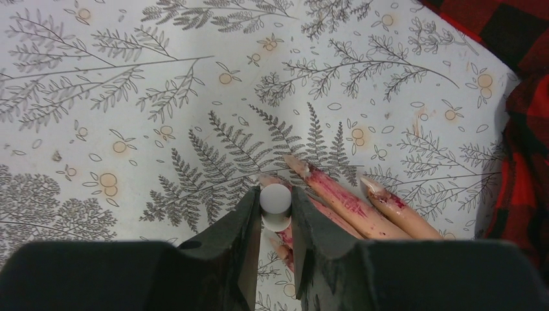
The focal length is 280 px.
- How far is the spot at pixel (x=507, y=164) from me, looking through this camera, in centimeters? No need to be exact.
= 21
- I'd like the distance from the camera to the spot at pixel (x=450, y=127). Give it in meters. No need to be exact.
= 0.22
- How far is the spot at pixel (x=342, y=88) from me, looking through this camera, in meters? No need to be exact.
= 0.21
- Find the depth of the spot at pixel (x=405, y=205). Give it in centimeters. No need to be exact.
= 20
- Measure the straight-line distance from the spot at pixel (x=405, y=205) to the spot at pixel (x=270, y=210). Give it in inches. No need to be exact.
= 5
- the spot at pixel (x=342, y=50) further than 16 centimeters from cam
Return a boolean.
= true
